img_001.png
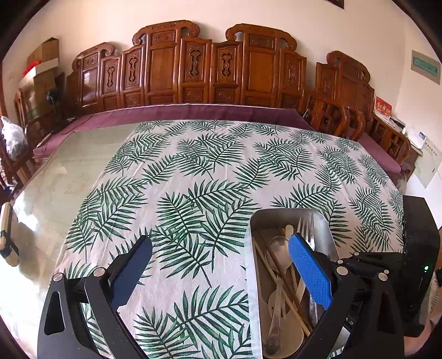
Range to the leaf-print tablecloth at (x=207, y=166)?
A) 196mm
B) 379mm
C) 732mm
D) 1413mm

B)

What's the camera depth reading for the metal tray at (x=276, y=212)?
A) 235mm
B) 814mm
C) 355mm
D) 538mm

A)

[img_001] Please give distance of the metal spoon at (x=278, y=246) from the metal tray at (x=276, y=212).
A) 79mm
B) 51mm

B)

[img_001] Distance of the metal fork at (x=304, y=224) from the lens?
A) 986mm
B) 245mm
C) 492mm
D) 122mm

B)

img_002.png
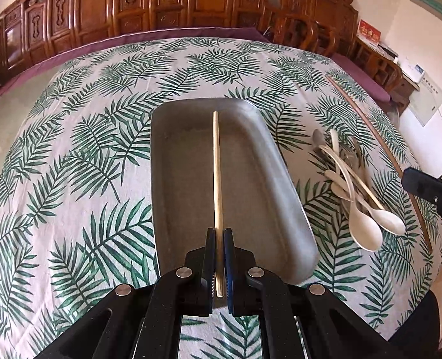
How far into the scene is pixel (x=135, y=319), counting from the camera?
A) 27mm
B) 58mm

B)

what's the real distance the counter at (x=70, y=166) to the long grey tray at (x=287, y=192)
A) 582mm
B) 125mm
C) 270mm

C)

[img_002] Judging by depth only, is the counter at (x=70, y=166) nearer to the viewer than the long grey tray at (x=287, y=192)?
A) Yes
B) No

B)

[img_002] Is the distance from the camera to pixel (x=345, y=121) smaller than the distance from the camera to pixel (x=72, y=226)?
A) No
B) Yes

A)

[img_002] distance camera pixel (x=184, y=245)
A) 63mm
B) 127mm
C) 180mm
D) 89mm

C)

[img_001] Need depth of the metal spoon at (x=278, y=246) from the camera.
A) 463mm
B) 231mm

B)

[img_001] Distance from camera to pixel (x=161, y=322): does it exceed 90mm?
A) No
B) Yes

B)

